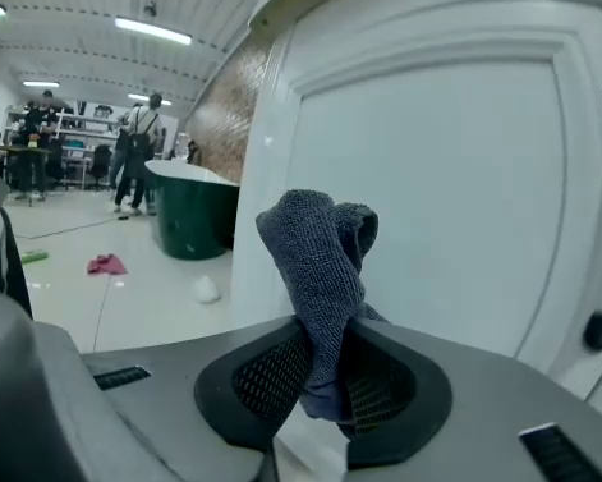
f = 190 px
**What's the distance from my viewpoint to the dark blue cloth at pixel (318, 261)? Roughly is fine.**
~8 cm

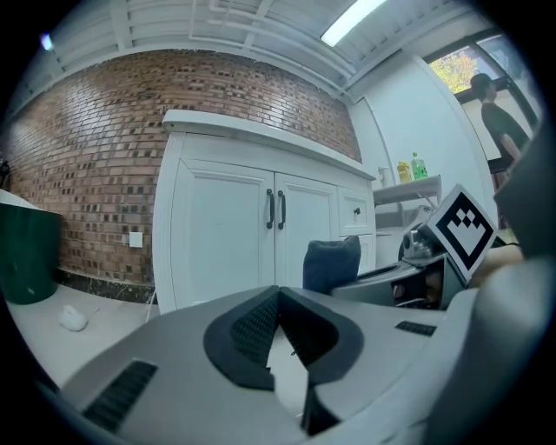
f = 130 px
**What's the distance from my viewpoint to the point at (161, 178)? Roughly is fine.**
~28 cm

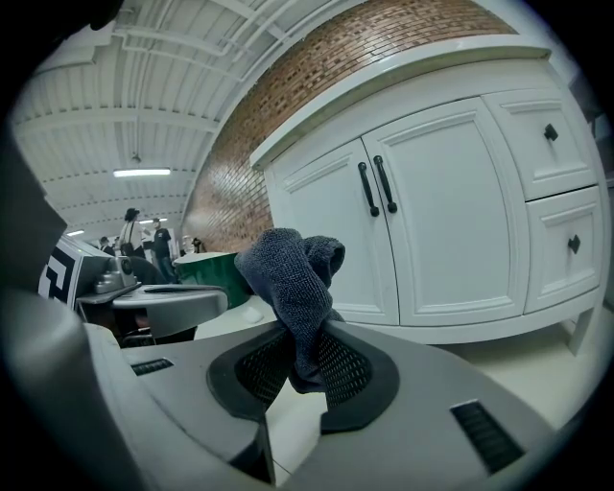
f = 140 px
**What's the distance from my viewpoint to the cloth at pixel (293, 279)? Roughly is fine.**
~8 cm

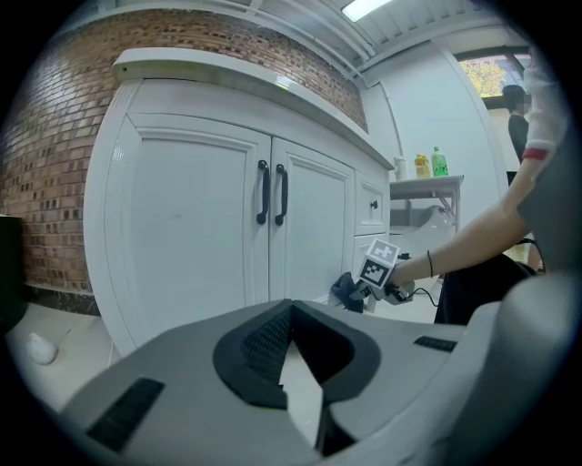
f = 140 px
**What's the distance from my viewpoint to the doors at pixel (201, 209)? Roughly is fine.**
~20 cm

